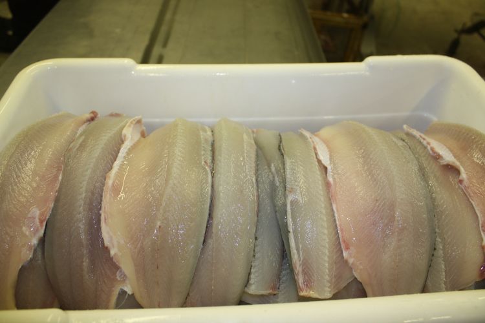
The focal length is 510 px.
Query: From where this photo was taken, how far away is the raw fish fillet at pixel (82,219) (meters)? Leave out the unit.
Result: 0.706
